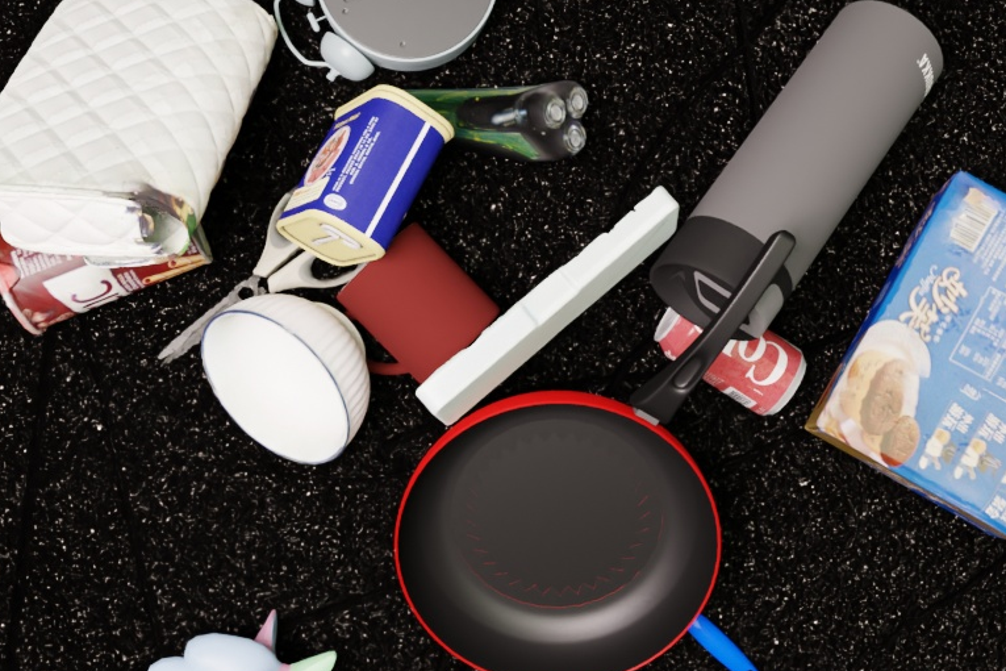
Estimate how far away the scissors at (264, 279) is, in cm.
82.1
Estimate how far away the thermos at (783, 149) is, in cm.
80.3
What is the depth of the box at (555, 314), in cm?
78.1
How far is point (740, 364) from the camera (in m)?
0.810
